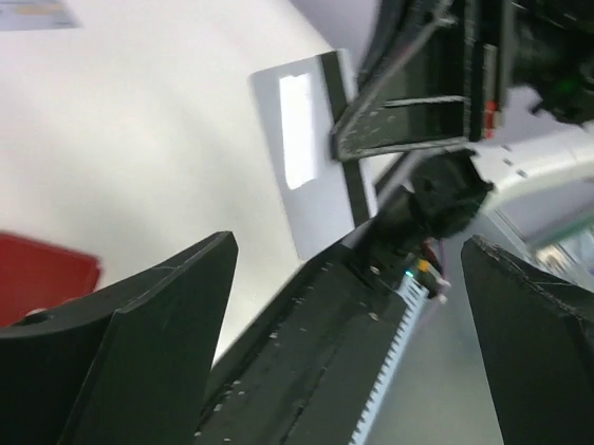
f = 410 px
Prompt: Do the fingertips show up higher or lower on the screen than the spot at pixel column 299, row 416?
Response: Higher

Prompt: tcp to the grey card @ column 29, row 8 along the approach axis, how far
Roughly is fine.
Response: About 12 in

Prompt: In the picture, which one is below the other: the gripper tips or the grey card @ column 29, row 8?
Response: The gripper tips

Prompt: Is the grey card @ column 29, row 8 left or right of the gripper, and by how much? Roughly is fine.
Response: Left: 12 in

